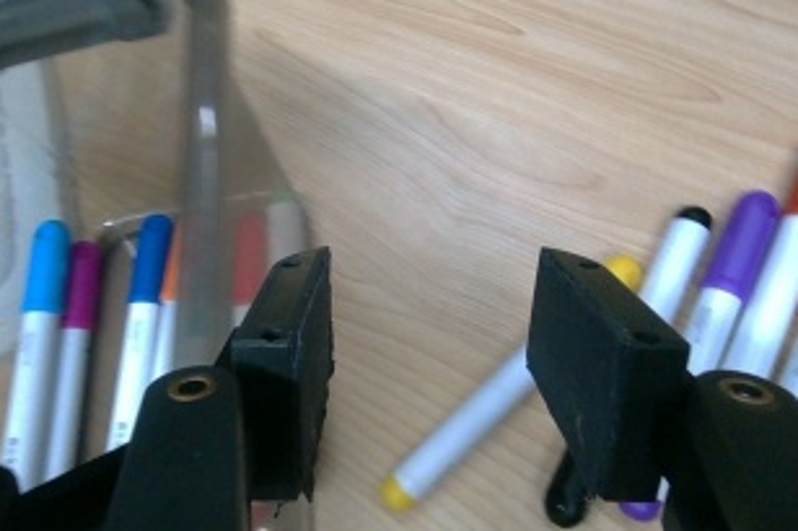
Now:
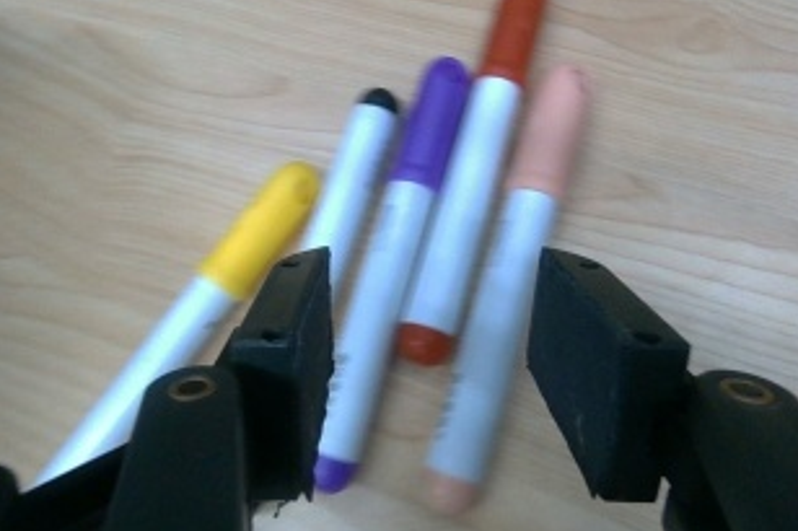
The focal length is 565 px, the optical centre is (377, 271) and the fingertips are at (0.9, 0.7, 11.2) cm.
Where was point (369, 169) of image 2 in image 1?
[686, 274]
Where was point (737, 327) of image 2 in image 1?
out of view
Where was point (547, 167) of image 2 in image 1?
out of view
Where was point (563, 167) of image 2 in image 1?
out of view
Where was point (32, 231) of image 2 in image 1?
[382, 264]
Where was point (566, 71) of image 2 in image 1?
out of view
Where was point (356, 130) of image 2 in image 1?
[675, 240]
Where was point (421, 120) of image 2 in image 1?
[734, 241]
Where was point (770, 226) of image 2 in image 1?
out of view
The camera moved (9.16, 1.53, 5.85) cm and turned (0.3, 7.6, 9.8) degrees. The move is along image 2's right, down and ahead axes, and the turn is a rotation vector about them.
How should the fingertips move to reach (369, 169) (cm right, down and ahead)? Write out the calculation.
In image 1: (686, 274)
Lens distortion: small
Corrected for the turn = (686, 274) rotated by (-0.3, -7.6, -9.8) degrees = (592, 233)
Parallax in x = 592 - 369 = 223 px
Pixels from centre = 592 - 377 = 215 px
Depth = (focal length × move right - pixels from centre × move ahead) / parallax = (565 × 9.16 - 215 × 5.85) / 223 = (5175.4 - 1257.75) / 223 = 3917.65 / 223 = 17.6 cm
Right of the camera = (x - centre x) × depth / focal length = (369 - 377) × 17.6 / 565 = -0.2 cm
Down from the camera = (y - centre y) × depth / focal length = (169 - 271) × 17.6 / 565 = -3.2 cm
Offset = (right, down, depth) - fingertips = (-0.2, -3.2, 17.6) - (0.9, 0.7, 11.2) = (-1.1, -3.9, 6.4) cm
Between the fingers? no
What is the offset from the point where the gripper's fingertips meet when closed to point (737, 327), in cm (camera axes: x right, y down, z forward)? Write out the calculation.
In image 1: out of view, so can't triangulate
Depth by eye ≈ 15.4 cm
Right of the camera = (x - centre x) × depth / focal length = (737 - 377) × 15.4 / 565 = 9.8 cm
Down from the camera = (y - centre y) × depth / focal length = (327 - 271) × 15.4 / 565 = 1.5 cm
Offset = (right, down, depth) - fingertips = (9.8, 1.5, 15.4) - (0.9, 0.7, 11.2) = (8.9, 0.8, 4.2) cm
Between the fingers? no
